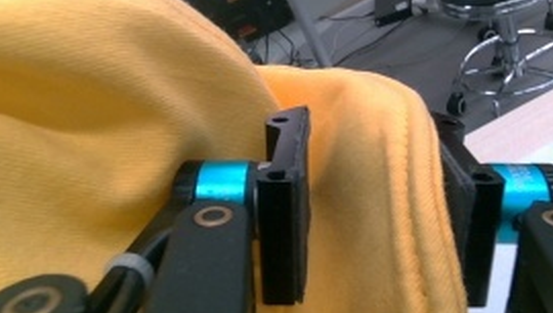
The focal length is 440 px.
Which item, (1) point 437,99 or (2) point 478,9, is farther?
(1) point 437,99

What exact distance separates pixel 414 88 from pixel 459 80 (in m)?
0.190

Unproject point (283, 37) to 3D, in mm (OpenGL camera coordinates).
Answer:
(44, 674, -2480)

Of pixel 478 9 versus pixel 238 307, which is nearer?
pixel 238 307

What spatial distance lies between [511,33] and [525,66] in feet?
0.514

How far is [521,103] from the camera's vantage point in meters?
1.238

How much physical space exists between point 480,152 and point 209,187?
0.339 metres

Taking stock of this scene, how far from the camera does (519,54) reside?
1.270 metres

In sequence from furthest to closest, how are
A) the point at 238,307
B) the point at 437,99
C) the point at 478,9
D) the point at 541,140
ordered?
the point at 437,99 → the point at 478,9 → the point at 541,140 → the point at 238,307

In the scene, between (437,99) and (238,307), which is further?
(437,99)

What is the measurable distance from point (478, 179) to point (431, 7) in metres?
2.047

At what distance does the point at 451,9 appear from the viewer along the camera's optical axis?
1.056m

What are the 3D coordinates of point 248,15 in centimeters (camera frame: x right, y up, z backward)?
(-15.6, 82.1, -254.4)

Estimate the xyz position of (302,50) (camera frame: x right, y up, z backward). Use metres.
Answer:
(0.132, 0.536, -2.196)

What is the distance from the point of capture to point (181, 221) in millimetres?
71

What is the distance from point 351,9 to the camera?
2404 millimetres

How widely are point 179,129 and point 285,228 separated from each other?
3.2cm

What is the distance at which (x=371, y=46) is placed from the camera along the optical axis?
6.557 feet

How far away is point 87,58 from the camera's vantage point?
0.086 metres

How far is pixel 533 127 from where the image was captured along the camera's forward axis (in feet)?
1.184

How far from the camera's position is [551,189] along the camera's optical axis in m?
0.078

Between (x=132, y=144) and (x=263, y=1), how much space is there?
256.9 cm

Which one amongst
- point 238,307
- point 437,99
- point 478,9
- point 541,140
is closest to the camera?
point 238,307
